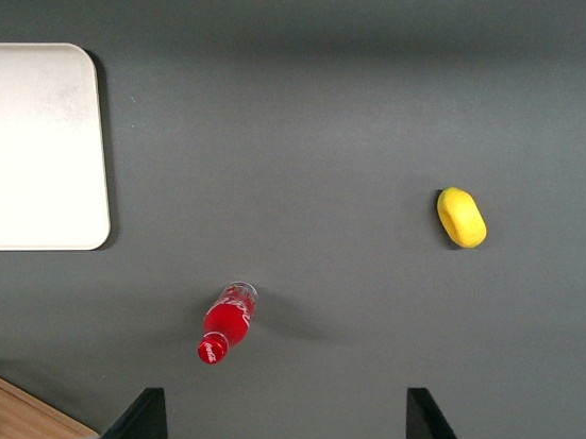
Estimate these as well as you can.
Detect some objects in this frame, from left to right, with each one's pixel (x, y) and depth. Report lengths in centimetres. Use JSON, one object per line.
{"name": "red soda bottle", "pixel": [227, 322], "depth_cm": 46.5}
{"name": "yellow plastic object", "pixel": [458, 213], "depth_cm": 53.7}

